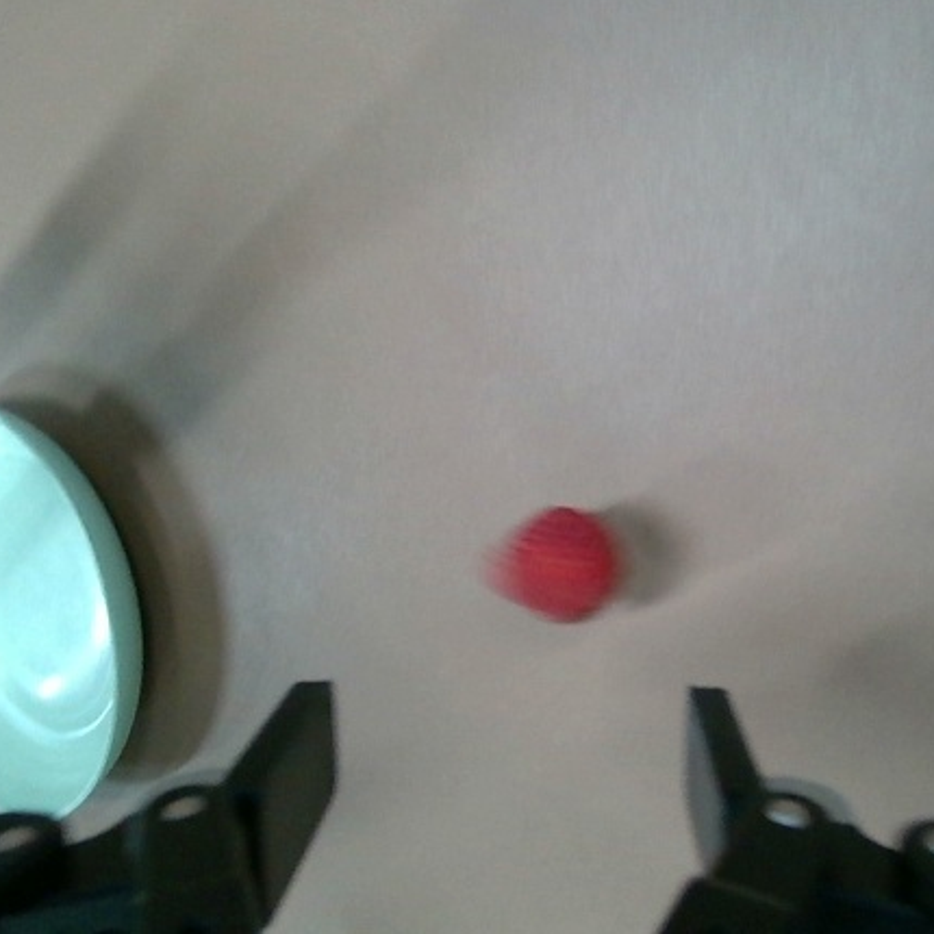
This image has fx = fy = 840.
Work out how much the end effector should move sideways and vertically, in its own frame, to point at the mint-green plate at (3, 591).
25.5 cm to the left, 5.0 cm down

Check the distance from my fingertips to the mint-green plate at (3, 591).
roughly 34.6 cm

